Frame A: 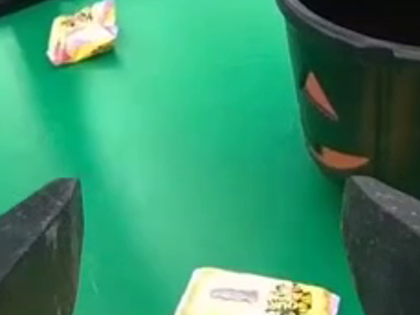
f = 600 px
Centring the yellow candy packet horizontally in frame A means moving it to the right.
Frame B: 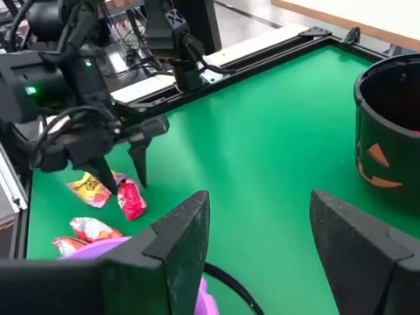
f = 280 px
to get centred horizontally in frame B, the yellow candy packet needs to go right.
